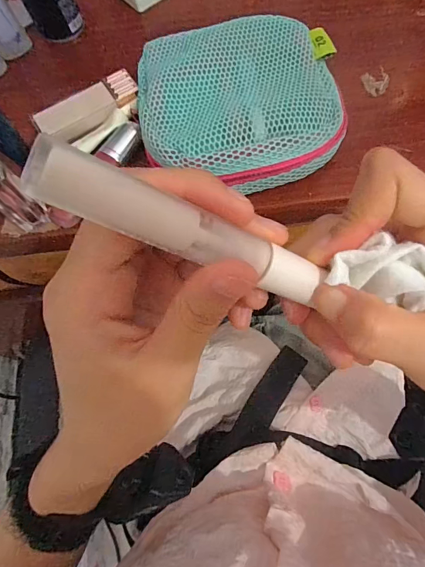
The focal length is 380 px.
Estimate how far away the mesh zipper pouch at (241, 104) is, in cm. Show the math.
Edge pixels: (137, 107), (344, 108)
True size ≈ 16.1 cm
Size in pixels = √((344 − 137)² + (108 − 107)²) = 207 px
Depth = focal length × true size / size in pixels = 380 × 16.1 / 207 = 29.6 cm
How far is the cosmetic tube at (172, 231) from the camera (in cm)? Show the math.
Edge pixels: (27, 160), (312, 296)
True size ≈ 9.4 cm
Size in pixels = √((312 − 27)² + (296 − 160)²) = 316 px
Depth = focal length × true size / size in pixels = 380 × 9.4 / 316 = 11.3 cm
